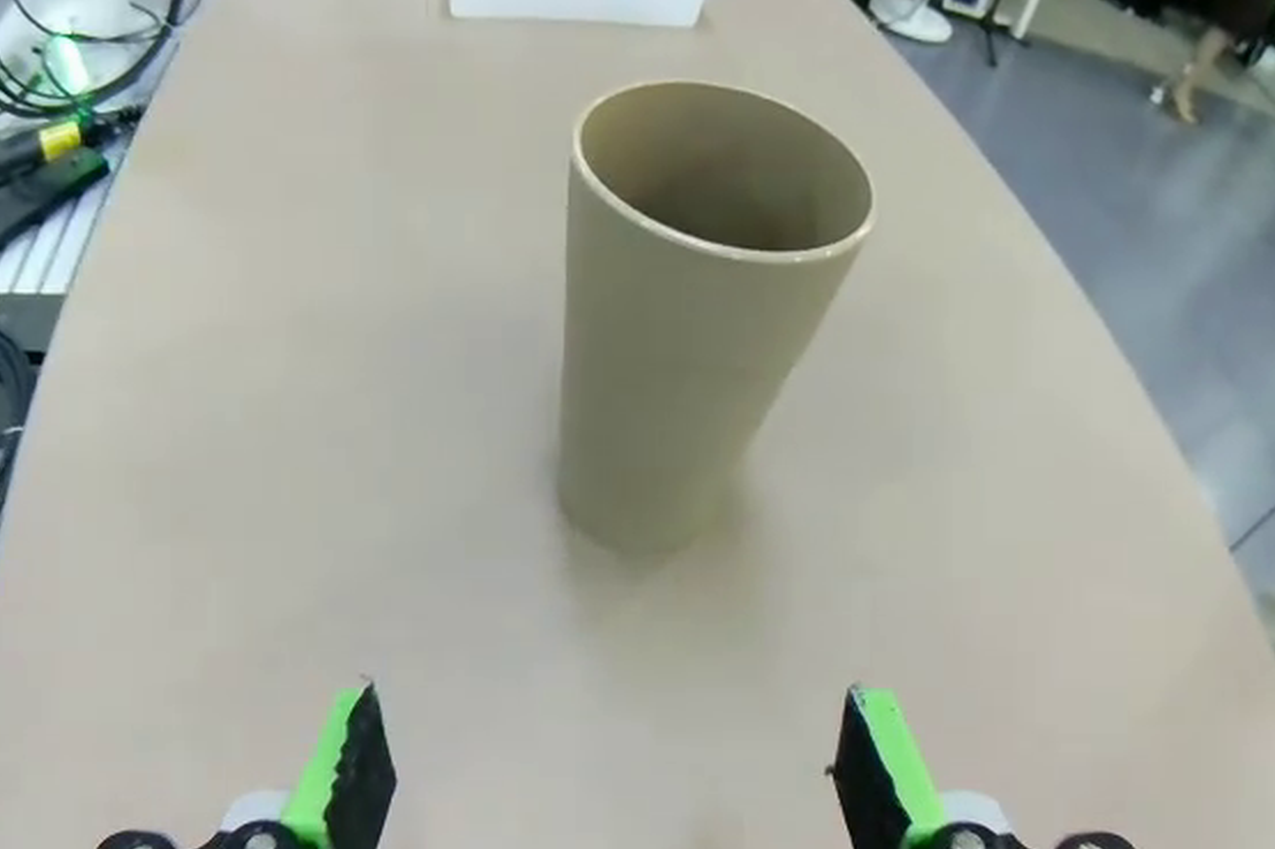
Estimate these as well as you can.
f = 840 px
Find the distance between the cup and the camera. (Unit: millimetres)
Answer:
262
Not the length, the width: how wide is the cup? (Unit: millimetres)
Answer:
73
